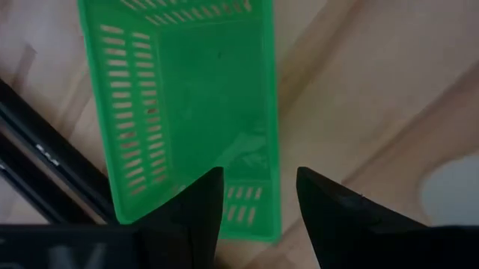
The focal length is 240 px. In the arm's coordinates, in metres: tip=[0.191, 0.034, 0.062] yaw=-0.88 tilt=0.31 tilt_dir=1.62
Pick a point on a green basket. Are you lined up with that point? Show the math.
Green basket: pixel (182, 51)
Going straight down, the gripper lands at: (272, 162)
Gap right in the image ≈ -0.076 m
Gap up in the image ≈ 0.071 m
Image right, in the arm's axes = (cos(yaw), sin(yaw)) = (cos(-0.88), sin(-0.88)) = (0.637, -0.771)
Image up, in the arm's axes = (-sin(yaw), cos(yaw)) = (0.771, 0.637)
Move = gap right × image right + gap up × image up = -0.076 × (0.637, -0.771) + 0.071 × (0.771, 0.637) = (0.006, 0.104) m
Goal = tip + move = (0.191, 0.034) + (0.006, 0.104) = (0.197, 0.138) m
Length of the move = √(0.006² + 0.104²) = 0.104 m
Lined up (within 0.02 m)? 0.104 ≥ 0.02, so no
